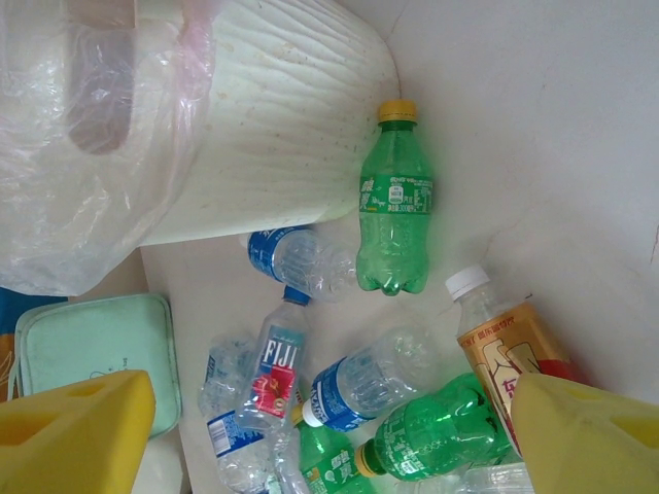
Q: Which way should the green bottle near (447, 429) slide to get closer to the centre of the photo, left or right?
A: Left
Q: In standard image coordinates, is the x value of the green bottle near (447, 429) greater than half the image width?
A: Yes
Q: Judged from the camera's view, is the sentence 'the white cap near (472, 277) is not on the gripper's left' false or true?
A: True
